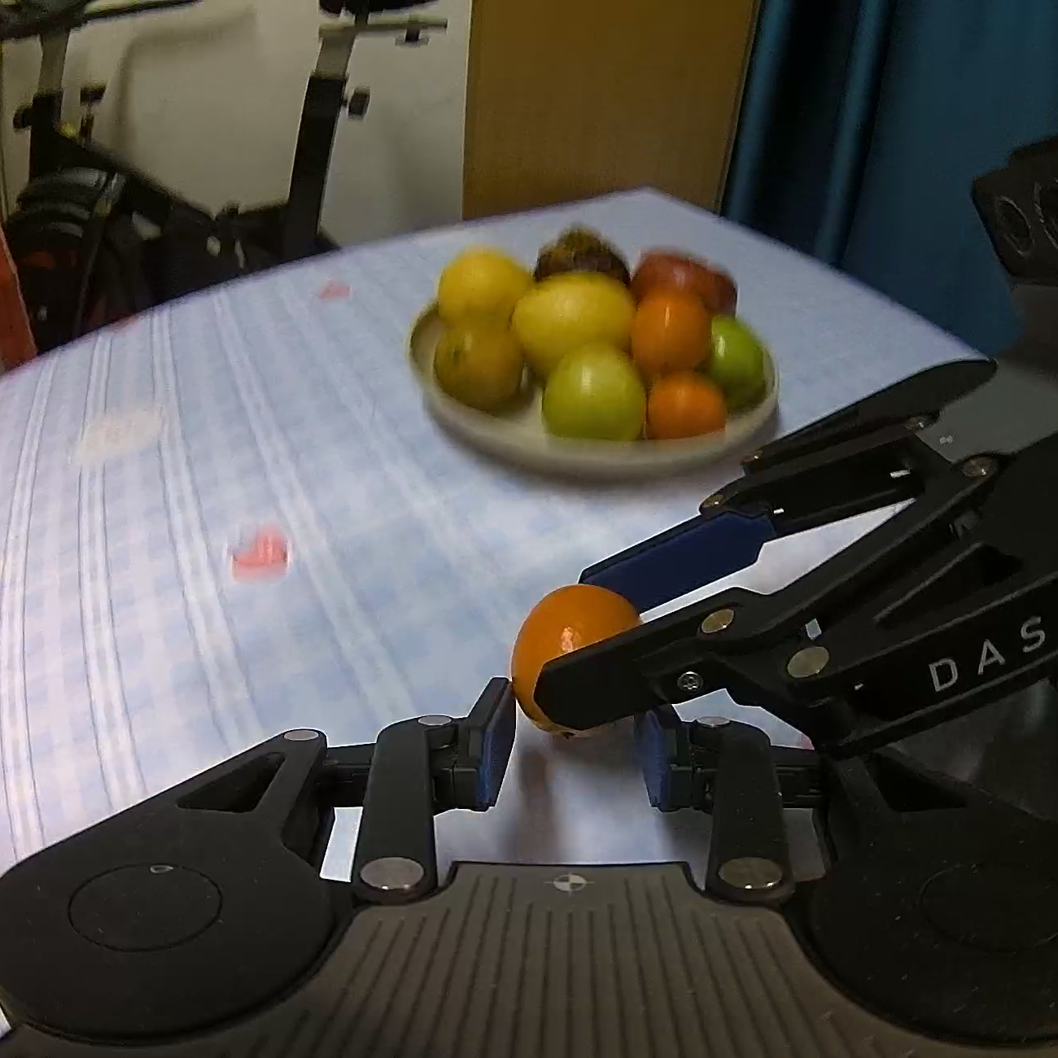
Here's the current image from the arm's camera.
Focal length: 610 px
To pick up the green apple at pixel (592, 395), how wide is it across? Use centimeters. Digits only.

4.0

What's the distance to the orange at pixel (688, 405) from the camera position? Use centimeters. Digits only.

24.1

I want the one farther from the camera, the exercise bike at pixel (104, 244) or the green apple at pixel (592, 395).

exercise bike

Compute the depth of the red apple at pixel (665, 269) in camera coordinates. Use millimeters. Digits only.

286

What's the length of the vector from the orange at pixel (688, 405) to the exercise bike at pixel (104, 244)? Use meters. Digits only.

1.131

